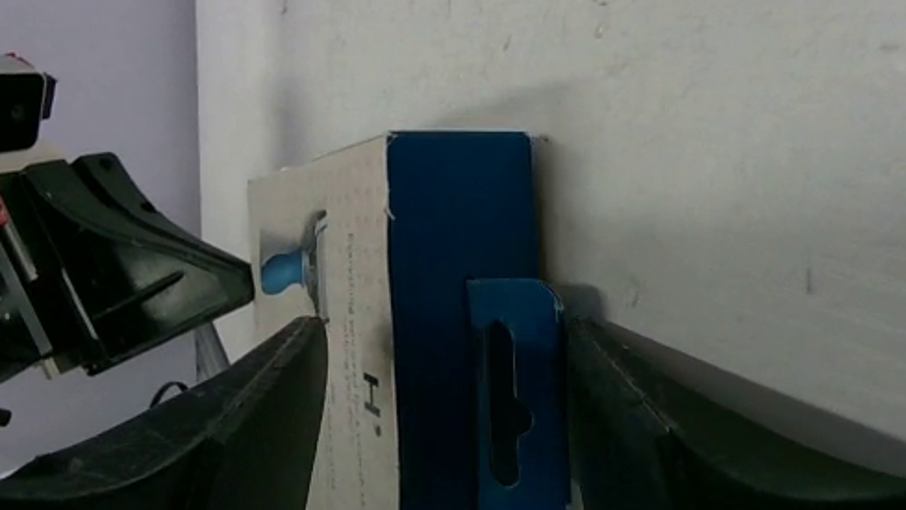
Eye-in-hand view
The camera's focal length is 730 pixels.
My fingers vs the blue-edged box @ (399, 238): how far apart, left to right (cm)?
Answer:
left: 0.7 centimetres
how much further does the gripper need to advance to be level with the blue-edged box
In cm, please.
Answer:
1.2 centimetres
